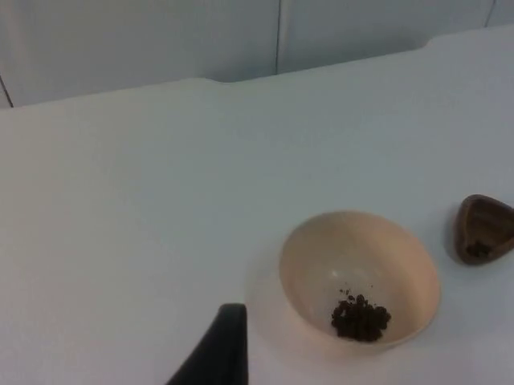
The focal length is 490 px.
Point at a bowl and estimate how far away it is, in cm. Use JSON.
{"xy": [360, 279], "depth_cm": 51.1}
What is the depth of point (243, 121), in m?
0.687
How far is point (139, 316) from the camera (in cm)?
48.0
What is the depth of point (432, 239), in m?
0.557
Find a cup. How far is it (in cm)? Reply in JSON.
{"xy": [482, 239], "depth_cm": 54.7}
